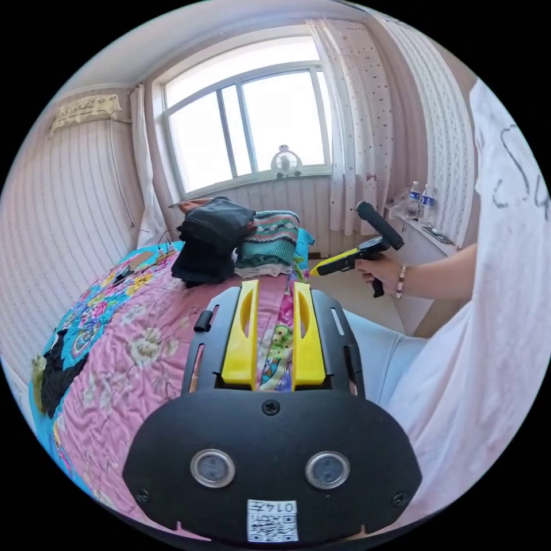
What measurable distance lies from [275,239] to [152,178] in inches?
101.33

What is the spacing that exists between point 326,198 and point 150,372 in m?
2.148

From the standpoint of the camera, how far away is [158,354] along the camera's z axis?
50.5 centimetres

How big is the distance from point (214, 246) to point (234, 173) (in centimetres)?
182.9

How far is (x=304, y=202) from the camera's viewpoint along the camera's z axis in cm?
182.8

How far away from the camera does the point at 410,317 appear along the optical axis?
3.764 ft

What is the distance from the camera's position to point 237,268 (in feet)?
2.913

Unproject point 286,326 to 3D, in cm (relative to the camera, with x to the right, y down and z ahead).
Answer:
(3.1, 17.1, 60.4)

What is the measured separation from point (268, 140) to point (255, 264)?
186.9 centimetres

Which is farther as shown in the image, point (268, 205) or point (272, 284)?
point (268, 205)

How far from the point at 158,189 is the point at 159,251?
1.515 meters

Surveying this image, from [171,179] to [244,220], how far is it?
2.345m

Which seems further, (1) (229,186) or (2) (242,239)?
(1) (229,186)

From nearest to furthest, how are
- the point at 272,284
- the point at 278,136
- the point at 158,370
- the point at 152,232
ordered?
1. the point at 158,370
2. the point at 272,284
3. the point at 278,136
4. the point at 152,232

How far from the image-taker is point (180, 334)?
0.578 metres

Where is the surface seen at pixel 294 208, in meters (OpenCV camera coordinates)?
(0.210, -0.924, 1.899)

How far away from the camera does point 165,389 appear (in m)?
0.389

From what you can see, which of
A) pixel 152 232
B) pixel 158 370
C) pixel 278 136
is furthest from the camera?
pixel 152 232

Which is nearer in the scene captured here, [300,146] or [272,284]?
[272,284]

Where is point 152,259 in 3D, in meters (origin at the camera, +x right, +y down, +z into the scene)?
(-1.303, -0.230, 1.370)

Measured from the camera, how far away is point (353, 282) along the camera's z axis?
1.810 metres

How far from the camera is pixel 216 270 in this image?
826 millimetres

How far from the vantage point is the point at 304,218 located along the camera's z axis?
1950 millimetres
